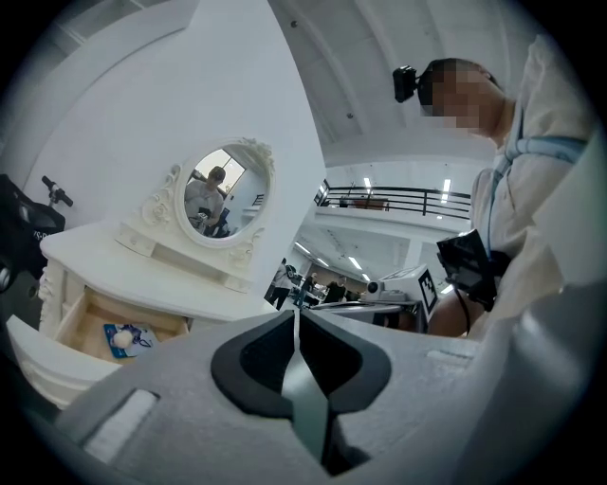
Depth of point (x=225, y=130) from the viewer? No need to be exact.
61 cm
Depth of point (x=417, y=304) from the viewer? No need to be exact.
14 cm
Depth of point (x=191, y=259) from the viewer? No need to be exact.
60 cm
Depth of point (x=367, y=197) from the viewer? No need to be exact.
328 cm
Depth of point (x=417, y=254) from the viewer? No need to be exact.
200 cm
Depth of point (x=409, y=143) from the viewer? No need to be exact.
275 cm
